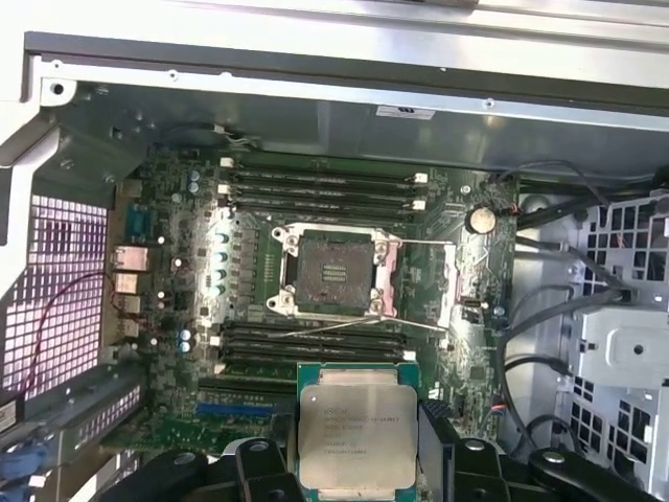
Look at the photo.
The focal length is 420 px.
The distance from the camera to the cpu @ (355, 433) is 150 millimetres.
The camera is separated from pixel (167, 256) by 327 millimetres.
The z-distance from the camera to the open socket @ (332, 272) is 328 millimetres.
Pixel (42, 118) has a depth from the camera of 183 millimetres.
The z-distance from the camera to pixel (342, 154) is 320 millimetres.
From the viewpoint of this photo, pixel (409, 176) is 325 millimetres away.
